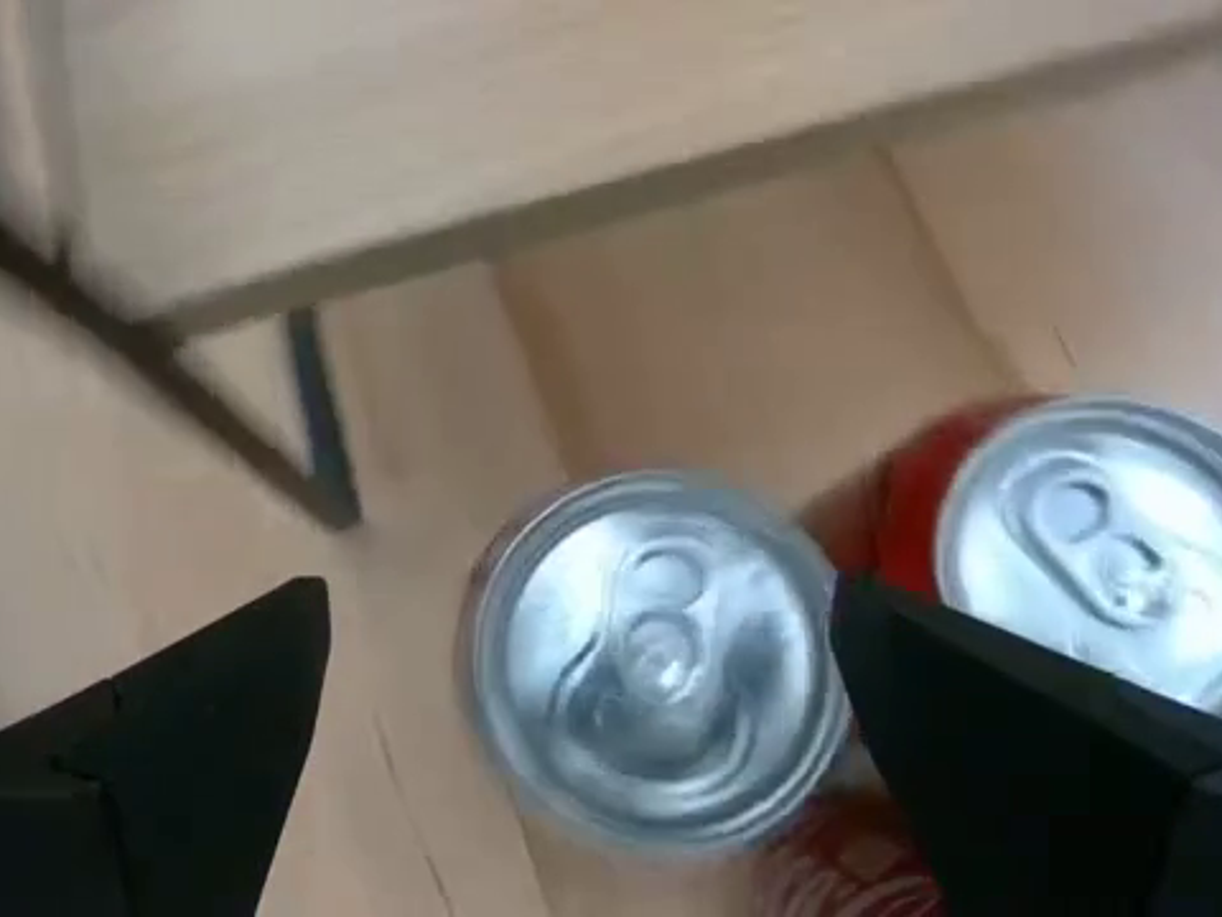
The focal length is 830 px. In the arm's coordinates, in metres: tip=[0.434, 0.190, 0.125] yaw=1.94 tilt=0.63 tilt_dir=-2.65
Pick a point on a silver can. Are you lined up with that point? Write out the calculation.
Silver can: at (658, 701)
Going straight down, the gripper lands at: (589, 611)
Error right in the image ≈ 0.010 m
Error up in the image ≈ -0.013 m
Image right, in the arm's axes = (cos(yaw), sin(yaw)) = (cos(1.94), sin(1.94)) = (-0.361, 0.933)
Image up, in the arm's axes = (-sin(yaw), cos(yaw)) = (-0.933, -0.361)
Move = error right × image right + error up × image up = 0.010 × (-0.361, 0.933) + (-0.013) × (-0.933, -0.361) = (0.009, 0.014) m
Target = tip + move = (0.434, 0.190) + (0.009, 0.014) = (0.443, 0.204) m
Length of the move = √(0.009² + 0.014²) = 0.017 m
Lined up (within 0.02 m)? 0.017 < 0.02, so yes
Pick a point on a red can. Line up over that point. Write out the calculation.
Red can: at (838, 869)
Going straight down, the gripper lands at: (589, 611)
Error right in the image ≈ 0.054 m
Error up in the image ≈ -0.050 m
Image right, in the arm's axes = (cos(yaw), sin(yaw)) = (cos(1.94), sin(1.94)) = (-0.361, 0.933)
Image up, in the arm's axes = (-sin(yaw), cos(yaw)) = (-0.933, -0.361)
Move = error right × image right + error up × image up = 0.054 × (-0.361, 0.933) + (-0.050) × (-0.933, -0.361) = (0.027, 0.068) m
Target = tip + move = (0.434, 0.190) + (0.027, 0.068) = (0.461, 0.258) m
Length of the move = √(0.027² + 0.068²) = 0.073 m
Lined up before the move (within 0.02 m)? 0.073 ≥ 0.02, so no
